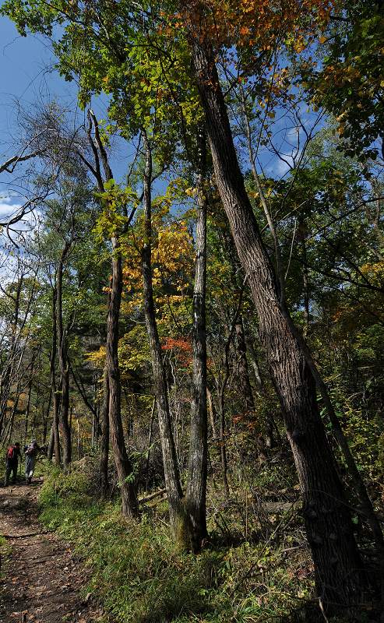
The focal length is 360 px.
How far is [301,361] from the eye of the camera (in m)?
3.14

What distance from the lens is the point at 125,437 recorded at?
1420 cm

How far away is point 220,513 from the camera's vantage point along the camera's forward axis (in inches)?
221

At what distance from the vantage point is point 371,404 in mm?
7125

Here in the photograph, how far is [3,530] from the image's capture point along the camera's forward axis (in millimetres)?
8688

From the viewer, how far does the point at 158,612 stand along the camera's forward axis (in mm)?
4004

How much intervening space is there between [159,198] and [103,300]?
522 inches

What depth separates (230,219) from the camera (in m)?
3.81

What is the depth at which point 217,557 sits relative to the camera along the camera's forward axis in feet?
16.2

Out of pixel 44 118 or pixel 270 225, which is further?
pixel 44 118

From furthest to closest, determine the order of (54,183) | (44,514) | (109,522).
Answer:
1. (44,514)
2. (109,522)
3. (54,183)

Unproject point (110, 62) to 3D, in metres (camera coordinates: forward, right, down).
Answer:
(6.33, -1.42, -4.37)

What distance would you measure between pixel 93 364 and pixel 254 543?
18.6m

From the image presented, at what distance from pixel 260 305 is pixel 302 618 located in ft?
9.43

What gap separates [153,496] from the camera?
8414 millimetres

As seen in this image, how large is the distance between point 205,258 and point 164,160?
2077 mm

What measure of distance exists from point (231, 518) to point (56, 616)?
276cm

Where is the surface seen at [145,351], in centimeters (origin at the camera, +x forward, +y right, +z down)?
(1517, -196, 169)

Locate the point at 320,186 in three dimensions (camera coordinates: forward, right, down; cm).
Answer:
(718, 256, -249)

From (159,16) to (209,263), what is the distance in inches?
214

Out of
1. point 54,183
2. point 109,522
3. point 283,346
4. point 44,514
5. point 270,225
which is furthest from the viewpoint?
point 44,514

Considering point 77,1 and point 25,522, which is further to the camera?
point 25,522

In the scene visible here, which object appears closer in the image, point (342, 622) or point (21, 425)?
point (342, 622)
